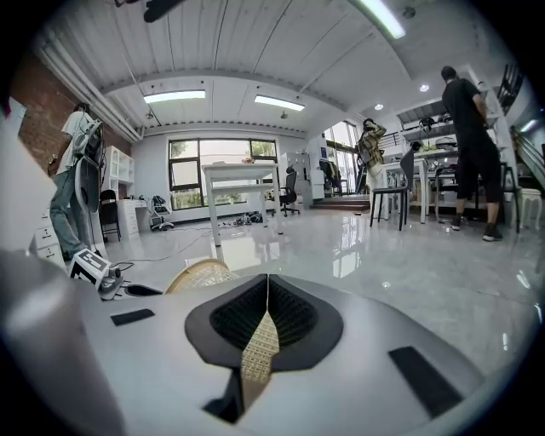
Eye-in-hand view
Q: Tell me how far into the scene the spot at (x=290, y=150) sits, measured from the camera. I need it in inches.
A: ~173 inches
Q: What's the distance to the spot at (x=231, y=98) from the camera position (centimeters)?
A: ~234 centimeters
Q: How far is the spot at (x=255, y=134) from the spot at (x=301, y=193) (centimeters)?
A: ~251 centimeters
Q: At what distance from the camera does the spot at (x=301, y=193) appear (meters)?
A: ~3.93 meters
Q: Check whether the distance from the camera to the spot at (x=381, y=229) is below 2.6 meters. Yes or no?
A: yes
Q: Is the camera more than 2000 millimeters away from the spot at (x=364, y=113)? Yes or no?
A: yes
